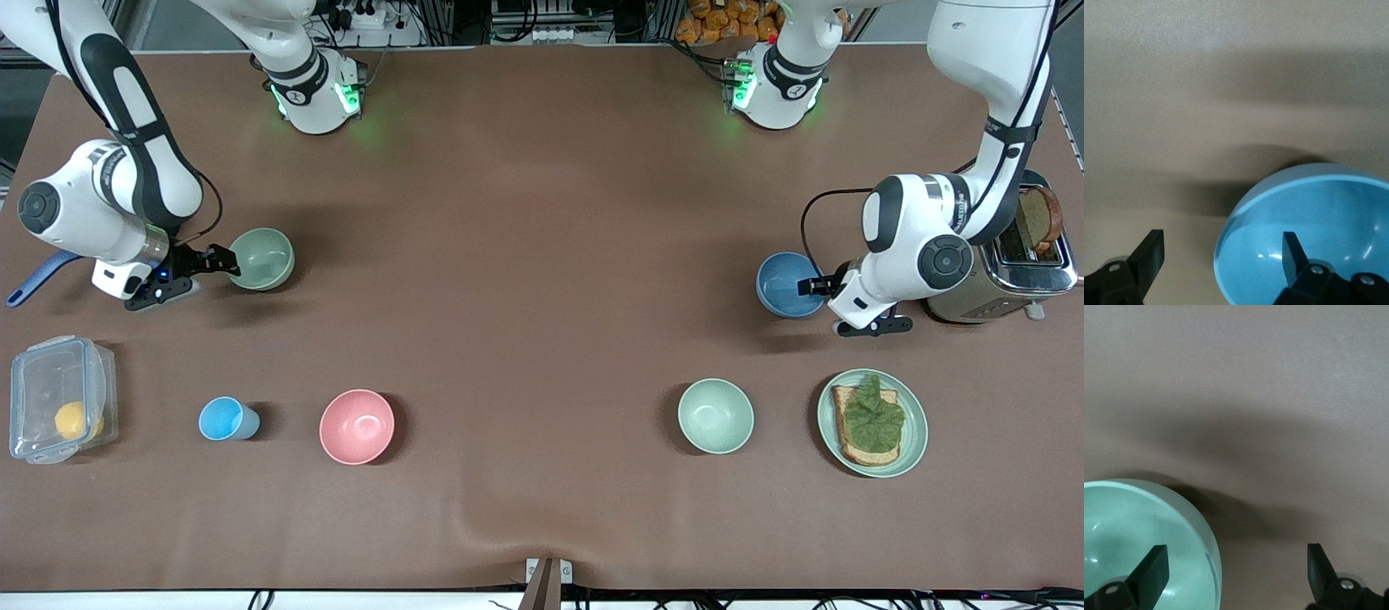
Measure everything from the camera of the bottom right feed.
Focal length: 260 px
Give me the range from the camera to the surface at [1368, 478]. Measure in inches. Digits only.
7.2
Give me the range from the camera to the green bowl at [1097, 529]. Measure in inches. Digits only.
8.6
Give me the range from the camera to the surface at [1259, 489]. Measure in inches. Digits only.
7.9
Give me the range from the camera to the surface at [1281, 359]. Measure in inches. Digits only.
7.1
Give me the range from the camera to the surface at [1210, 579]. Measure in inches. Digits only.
7.9
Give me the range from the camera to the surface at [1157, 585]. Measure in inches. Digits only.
5.5
